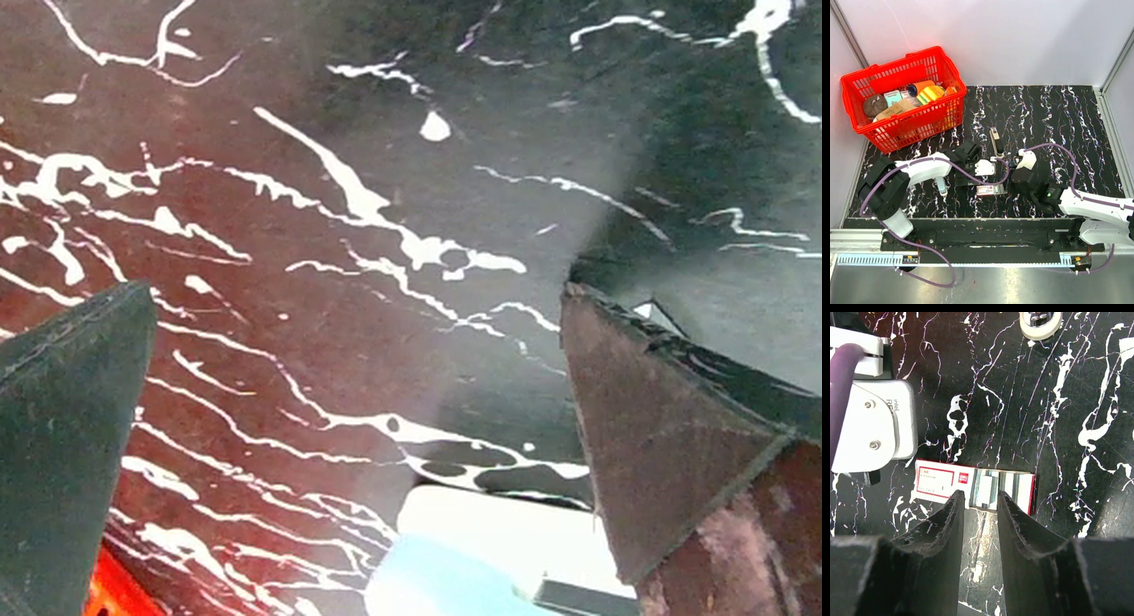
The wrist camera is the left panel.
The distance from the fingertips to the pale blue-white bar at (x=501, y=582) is 0.088 m.
